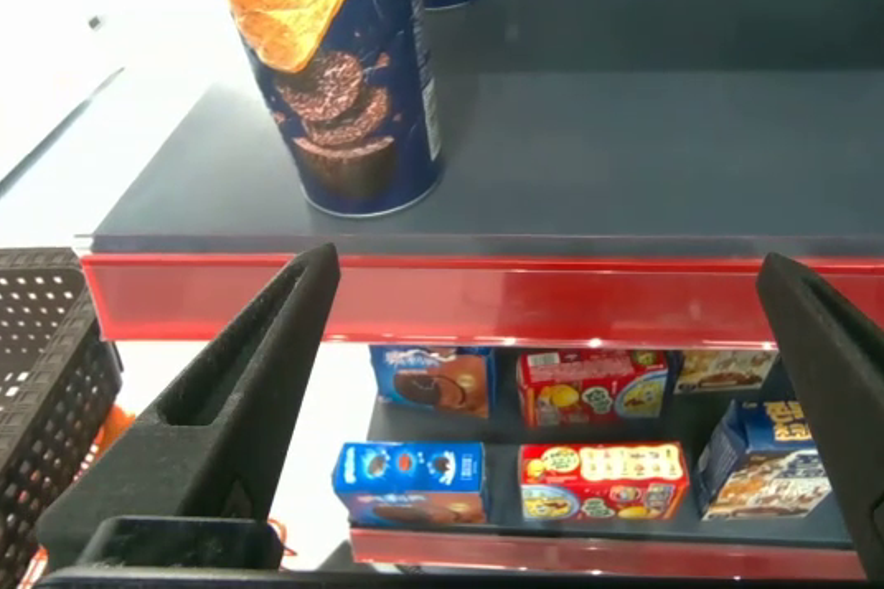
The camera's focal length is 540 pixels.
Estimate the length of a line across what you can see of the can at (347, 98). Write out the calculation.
Actual size: about 6.1 cm
Opposite edges: (269, 110), (434, 86)
Apparent size = sqrt((434 - 269)^2 + (110 - 86)^2) = 167 px
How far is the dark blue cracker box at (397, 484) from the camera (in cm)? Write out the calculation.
Actual size: about 13.4 cm
Opposite edges: (333, 484), (484, 484)
Apparent size = 484 - 333 = 151 px
Depth = focal length * actual size / apparent size = 540 * 13.4 / 151 = 47.9 cm
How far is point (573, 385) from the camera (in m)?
0.546
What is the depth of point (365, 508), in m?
0.495
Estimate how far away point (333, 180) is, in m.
0.211
